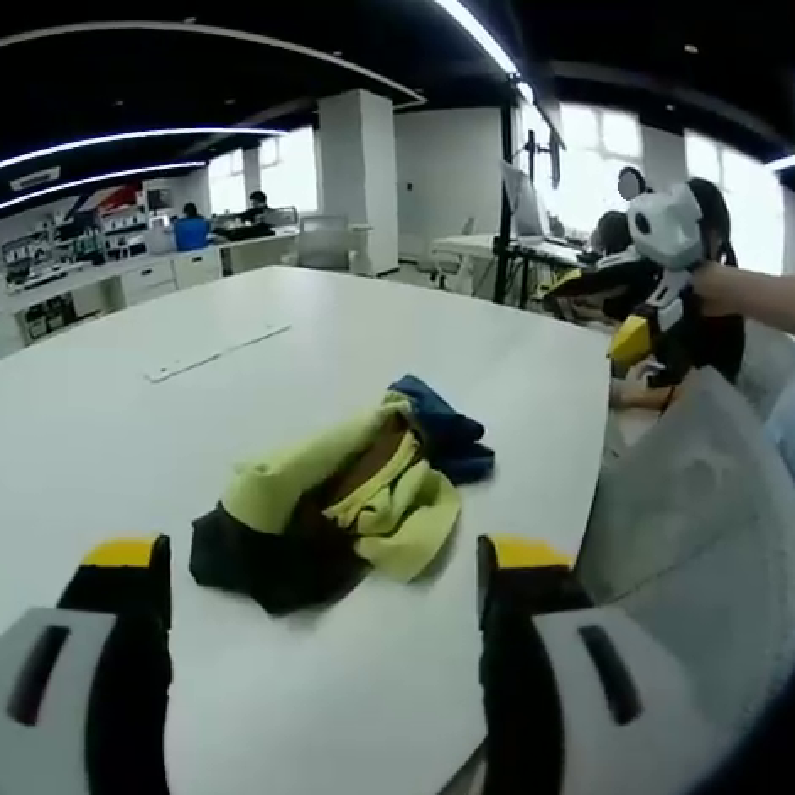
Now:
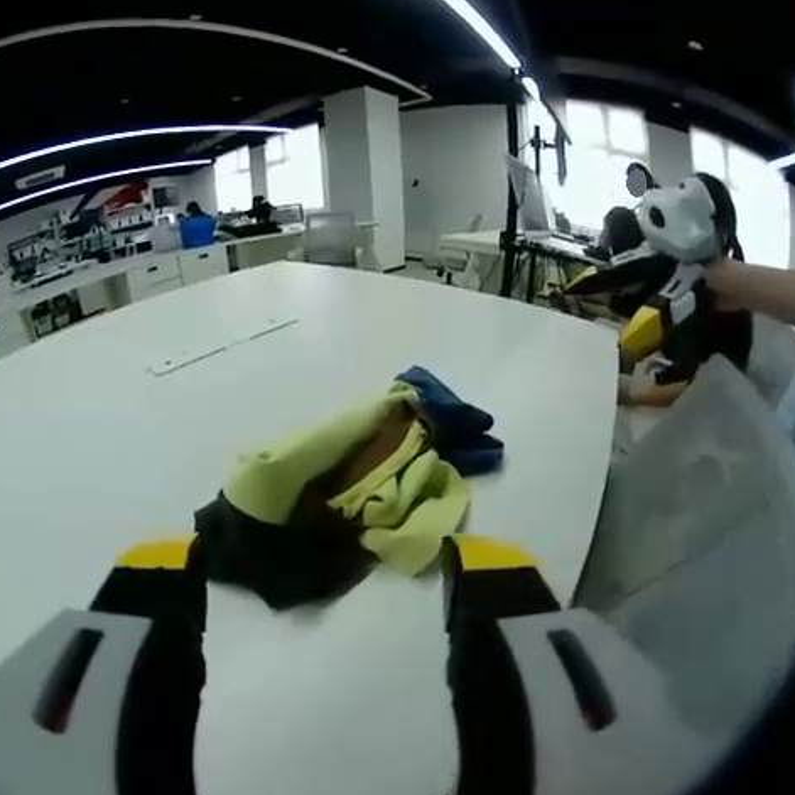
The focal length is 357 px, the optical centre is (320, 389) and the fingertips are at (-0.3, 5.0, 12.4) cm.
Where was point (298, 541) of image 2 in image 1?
[294, 550]
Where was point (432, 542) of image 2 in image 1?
[425, 549]
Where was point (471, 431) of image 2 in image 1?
[463, 440]
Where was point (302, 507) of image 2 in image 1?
[299, 517]
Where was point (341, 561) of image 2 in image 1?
[336, 568]
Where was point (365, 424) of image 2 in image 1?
[359, 435]
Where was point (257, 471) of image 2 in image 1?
[255, 483]
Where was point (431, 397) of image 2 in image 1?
[424, 407]
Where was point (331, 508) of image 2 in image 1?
[326, 518]
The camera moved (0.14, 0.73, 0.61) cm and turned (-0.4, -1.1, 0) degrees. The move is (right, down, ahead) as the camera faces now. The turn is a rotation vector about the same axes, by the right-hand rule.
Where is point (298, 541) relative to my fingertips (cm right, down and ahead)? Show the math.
Match in image 1: (294, 550)
Lens distortion: small
Corrected for the turn = (294, 550) rotated by (0.4, 1.1, 0) degrees = (301, 547)
Disparity in y = 547 − 541 = 6 px, too small to triangulate
Depth ≈ 21.2 cm
Right of the camera ≈ -1.4 cm
Down from the camera ≈ 9.7 cm
From the fingertips = (right, down, depth) − fingertips = (-1.4, 9.7, 21.2) − (-0.3, 5.0, 12.4) = (-1.1, 4.7, 8.8) cm
Between the fingers? no
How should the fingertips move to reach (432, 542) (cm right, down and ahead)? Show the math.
Match in image 1: (425, 549)
Lens distortion: too large to triangulate
Depth ≈ 21.8 cm
Right of the camera ≈ 7.7 cm
Down from the camera ≈ 10.4 cm
From the fingertips = (right, down, depth) − fingertips = (7.7, 10.4, 21.8) − (-0.3, 5.0, 12.4) = (8.0, 5.4, 9.4) cm
Between the fingers? no
